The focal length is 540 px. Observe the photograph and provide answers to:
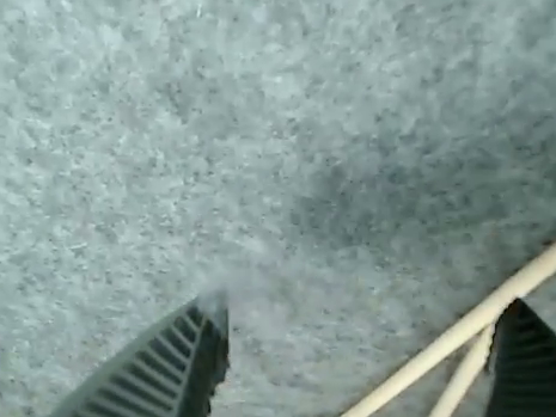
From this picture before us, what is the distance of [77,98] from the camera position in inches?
4.95

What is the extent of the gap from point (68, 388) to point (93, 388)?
0.402 feet

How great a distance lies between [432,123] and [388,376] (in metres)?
0.09

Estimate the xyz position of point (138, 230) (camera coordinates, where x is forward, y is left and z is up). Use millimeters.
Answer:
(148, 39, -6)

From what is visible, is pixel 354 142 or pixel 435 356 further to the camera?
pixel 435 356

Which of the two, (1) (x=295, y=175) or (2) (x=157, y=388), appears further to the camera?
(1) (x=295, y=175)

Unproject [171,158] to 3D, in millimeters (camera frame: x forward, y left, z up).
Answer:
(133, 26, 12)

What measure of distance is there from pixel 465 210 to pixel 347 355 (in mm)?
65

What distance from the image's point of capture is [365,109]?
0.12m

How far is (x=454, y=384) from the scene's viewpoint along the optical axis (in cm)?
16.9

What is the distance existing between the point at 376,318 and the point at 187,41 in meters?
0.10

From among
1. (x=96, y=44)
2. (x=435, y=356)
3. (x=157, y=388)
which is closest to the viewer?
(x=157, y=388)

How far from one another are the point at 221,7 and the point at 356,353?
11.2 cm

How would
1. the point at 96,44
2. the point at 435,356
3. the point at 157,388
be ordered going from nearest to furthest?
the point at 157,388 → the point at 96,44 → the point at 435,356

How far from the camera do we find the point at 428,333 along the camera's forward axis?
0.531ft

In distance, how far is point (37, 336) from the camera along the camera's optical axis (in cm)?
18.2

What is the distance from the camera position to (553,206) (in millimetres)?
130

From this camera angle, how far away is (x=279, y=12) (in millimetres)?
110

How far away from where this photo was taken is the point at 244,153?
0.13 metres

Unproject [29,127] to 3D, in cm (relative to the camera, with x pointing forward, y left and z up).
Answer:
(13.2, 6.1, 2.0)

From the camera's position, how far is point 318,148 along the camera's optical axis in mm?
127

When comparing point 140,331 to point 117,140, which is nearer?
point 117,140

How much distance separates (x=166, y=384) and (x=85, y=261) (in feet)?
0.25
